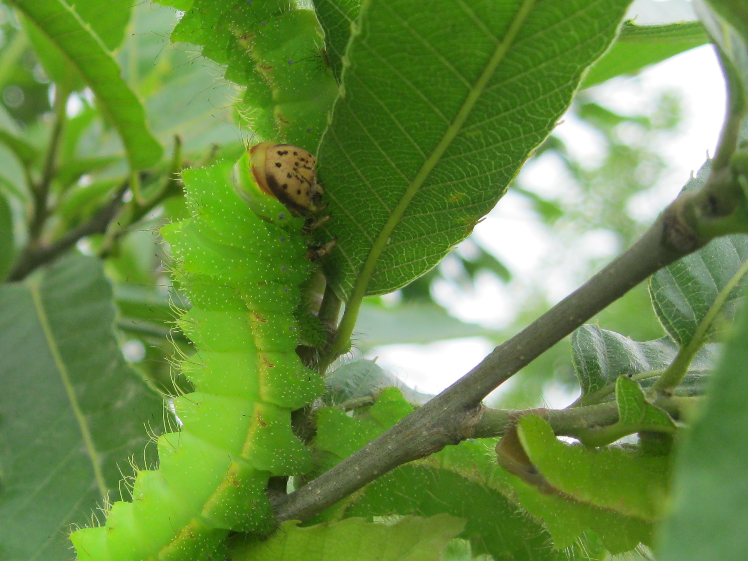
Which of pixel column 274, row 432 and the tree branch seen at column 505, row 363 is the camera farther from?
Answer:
pixel column 274, row 432
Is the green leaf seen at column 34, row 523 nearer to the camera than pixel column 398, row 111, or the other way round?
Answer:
pixel column 398, row 111
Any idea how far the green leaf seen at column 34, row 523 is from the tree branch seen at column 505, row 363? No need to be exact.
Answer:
roughly 9 cm
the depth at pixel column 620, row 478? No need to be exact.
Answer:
roughly 16 cm
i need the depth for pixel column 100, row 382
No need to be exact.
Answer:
roughly 24 cm
